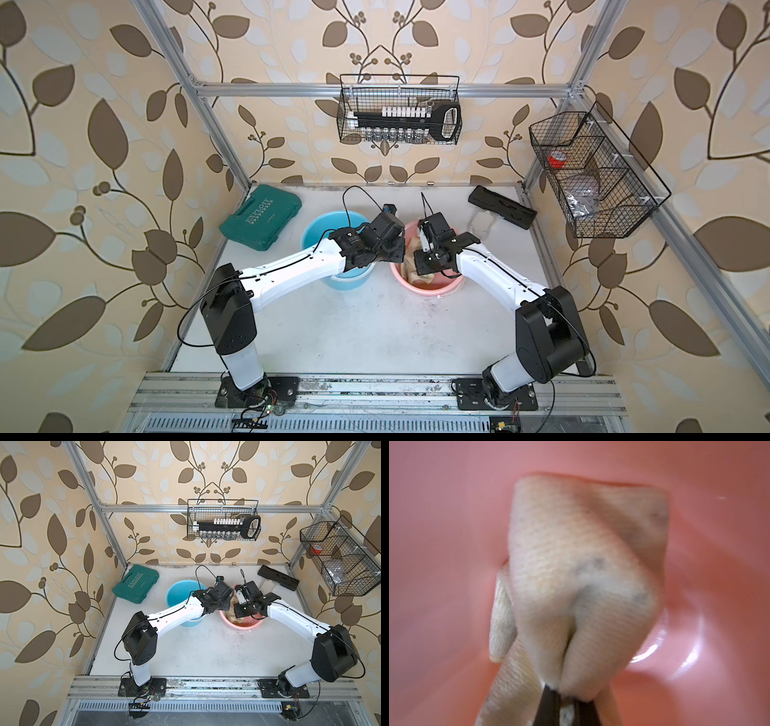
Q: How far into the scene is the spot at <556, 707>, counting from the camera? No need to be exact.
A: 3 inches from the camera.
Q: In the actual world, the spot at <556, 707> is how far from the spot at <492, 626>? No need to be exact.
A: About 3 inches, straight-line.
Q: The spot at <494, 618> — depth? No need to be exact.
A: About 5 inches from the camera.
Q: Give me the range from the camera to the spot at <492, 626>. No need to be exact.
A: Roughly 5 inches from the viewpoint.
